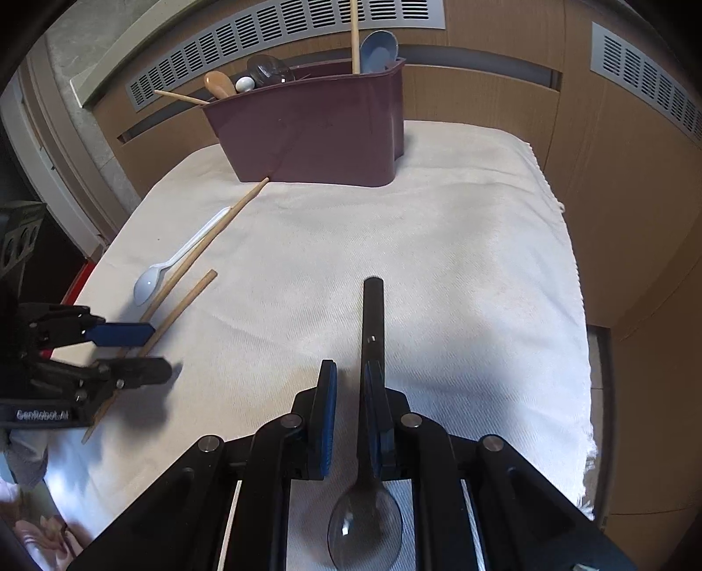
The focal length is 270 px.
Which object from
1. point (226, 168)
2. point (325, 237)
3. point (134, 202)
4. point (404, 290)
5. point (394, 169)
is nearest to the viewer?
point (404, 290)

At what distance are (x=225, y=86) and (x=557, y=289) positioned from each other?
1.140 feet

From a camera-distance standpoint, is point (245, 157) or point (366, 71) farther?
point (245, 157)

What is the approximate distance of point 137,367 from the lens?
0.391 ft

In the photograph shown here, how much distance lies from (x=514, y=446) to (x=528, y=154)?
0.959 feet

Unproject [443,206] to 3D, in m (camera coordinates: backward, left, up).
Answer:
(-0.191, -0.073, 0.071)

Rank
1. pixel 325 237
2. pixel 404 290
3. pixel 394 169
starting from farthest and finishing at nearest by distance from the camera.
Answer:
pixel 394 169 > pixel 325 237 > pixel 404 290

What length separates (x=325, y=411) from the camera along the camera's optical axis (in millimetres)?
85

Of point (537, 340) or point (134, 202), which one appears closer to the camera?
point (537, 340)

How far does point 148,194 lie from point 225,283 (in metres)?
0.338

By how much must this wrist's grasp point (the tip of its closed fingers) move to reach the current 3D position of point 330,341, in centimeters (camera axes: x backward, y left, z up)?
(-1.8, 1.2, 1.2)

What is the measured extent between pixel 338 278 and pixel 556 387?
145mm

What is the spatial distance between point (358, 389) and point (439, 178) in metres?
0.189

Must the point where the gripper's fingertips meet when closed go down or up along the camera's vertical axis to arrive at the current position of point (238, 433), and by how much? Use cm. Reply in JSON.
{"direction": "down", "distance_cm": 3.7}

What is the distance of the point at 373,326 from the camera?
0.142m

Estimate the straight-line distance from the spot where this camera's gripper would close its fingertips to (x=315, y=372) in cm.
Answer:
2.1

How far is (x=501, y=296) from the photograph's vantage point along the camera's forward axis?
0.136 m

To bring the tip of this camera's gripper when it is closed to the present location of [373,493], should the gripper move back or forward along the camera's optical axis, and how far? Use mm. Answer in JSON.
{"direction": "back", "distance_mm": 34}

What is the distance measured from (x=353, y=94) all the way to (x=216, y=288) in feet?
0.567

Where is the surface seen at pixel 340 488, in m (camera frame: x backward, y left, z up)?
(-0.103, 0.004, -0.089)

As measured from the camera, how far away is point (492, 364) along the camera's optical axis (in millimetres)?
119

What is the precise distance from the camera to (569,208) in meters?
0.311

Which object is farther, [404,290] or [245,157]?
[245,157]

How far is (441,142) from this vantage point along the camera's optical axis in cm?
25.2

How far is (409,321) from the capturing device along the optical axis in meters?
0.145

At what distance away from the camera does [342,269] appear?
0.573 ft

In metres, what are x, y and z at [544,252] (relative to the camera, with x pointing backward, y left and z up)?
(-0.150, -0.135, 0.032)
